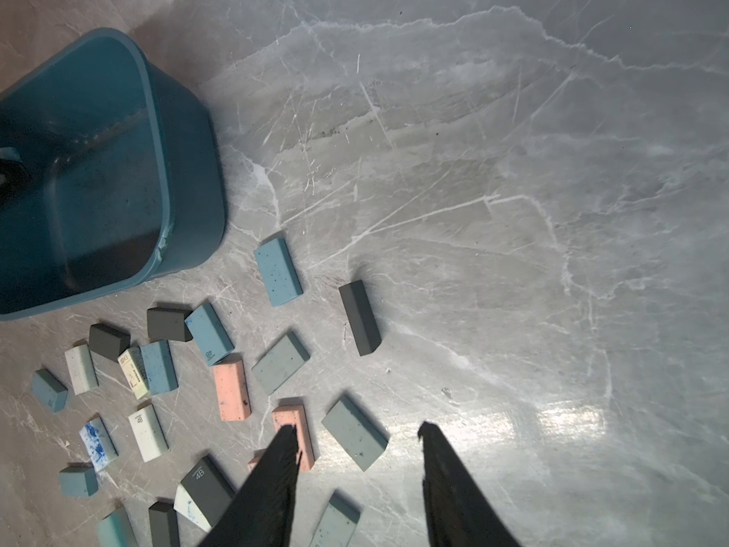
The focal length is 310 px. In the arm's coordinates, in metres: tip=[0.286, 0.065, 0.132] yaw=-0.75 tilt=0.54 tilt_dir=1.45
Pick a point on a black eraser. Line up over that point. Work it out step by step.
Black eraser: pixel (358, 310)
Spot straight below the gripper: (421, 340)
Error right in the image: about -0.037 m
Error up in the image: about 0.020 m
Image right, in the arm's axes = (cos(yaw), sin(yaw)) = (cos(-0.75), sin(-0.75)) = (0.732, -0.682)
Image up, in the arm's axes = (-sin(yaw), cos(yaw)) = (0.682, 0.732)
Move = error right * image right + error up * image up = -0.037 * (0.732, -0.682) + 0.020 * (0.682, 0.732) = (-0.013, 0.040) m
Goal = tip + move = (0.286, 0.065) + (-0.013, 0.040) = (0.273, 0.105) m
Length of the move = sqrt((-0.013)^2 + 0.040^2) = 0.042 m
Lined up to begin with (within 0.02 m)? 0.042 >= 0.02, so no
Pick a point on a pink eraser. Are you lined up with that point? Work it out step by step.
Pink eraser: pixel (231, 386)
Spot straight below the gripper: (421, 340)
Error right in the image: about -0.153 m
Error up in the image: about -0.047 m
Image right, in the arm's axes = (cos(yaw), sin(yaw)) = (cos(-0.75), sin(-0.75)) = (0.732, -0.682)
Image up, in the arm's axes = (-sin(yaw), cos(yaw)) = (0.682, 0.732)
Move = error right * image right + error up * image up = -0.153 * (0.732, -0.682) + (-0.047) * (0.682, 0.732) = (-0.144, 0.070) m
Goal = tip + move = (0.286, 0.065) + (-0.144, 0.070) = (0.142, 0.135) m
Length of the move = sqrt((-0.144)^2 + 0.070^2) = 0.160 m
Lined up (within 0.02 m)? 0.160 >= 0.02, so no
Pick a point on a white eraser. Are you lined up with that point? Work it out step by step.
White eraser: pixel (143, 420)
Spot straight below the gripper: (421, 340)
Error right in the image: about -0.256 m
Error up in the image: about -0.092 m
Image right, in the arm's axes = (cos(yaw), sin(yaw)) = (cos(-0.75), sin(-0.75)) = (0.732, -0.682)
Image up, in the arm's axes = (-sin(yaw), cos(yaw)) = (0.682, 0.732)
Move = error right * image right + error up * image up = -0.256 * (0.732, -0.682) + (-0.092) * (0.682, 0.732) = (-0.250, 0.107) m
Goal = tip + move = (0.286, 0.065) + (-0.250, 0.107) = (0.036, 0.172) m
Length of the move = sqrt((-0.250)^2 + 0.107^2) = 0.272 m
Lined up (within 0.02 m)? 0.272 >= 0.02, so no
